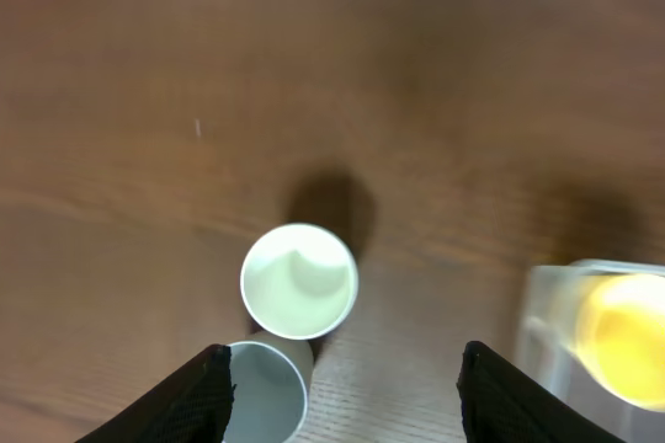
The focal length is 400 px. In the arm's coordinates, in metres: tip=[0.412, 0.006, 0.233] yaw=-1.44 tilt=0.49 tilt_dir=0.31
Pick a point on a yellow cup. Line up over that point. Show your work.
Yellow cup: pixel (649, 324)
Going straight down, the gripper lands at: (367, 277)
Error right in the image ~ 0.173 m
Error up in the image ~ -0.019 m
Image right, in the arm's axes = (cos(yaw), sin(yaw)) = (cos(-1.44), sin(-1.44)) = (0.130, -0.991)
Image up, in the arm's axes = (-sin(yaw), cos(yaw)) = (0.991, 0.130)
Move = error right * image right + error up * image up = 0.173 * (0.130, -0.991) + (-0.019) * (0.991, 0.130) = (0.004, -0.174) m
Goal = tip + move = (0.412, 0.006) + (0.004, -0.174) = (0.416, -0.168) m
Distance to move = sqrt(0.004**2 + (-0.174)**2) = 0.174 m
Already lined up (within 0.02 m)? 0.174 >= 0.02, so no
